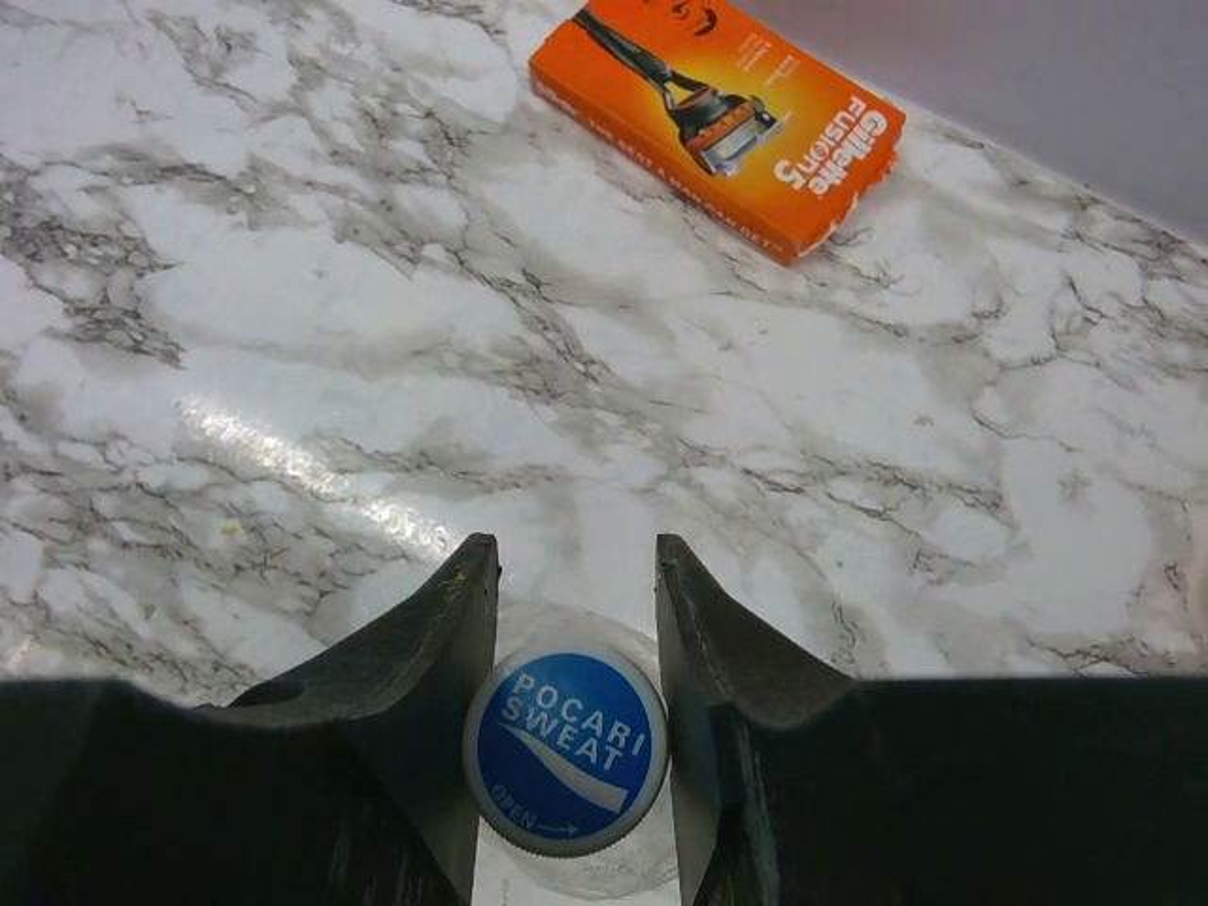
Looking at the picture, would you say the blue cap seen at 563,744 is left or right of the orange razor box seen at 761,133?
left
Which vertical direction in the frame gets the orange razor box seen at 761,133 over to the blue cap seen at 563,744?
down
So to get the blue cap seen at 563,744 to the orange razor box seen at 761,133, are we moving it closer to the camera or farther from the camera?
farther
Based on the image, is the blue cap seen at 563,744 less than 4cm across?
yes
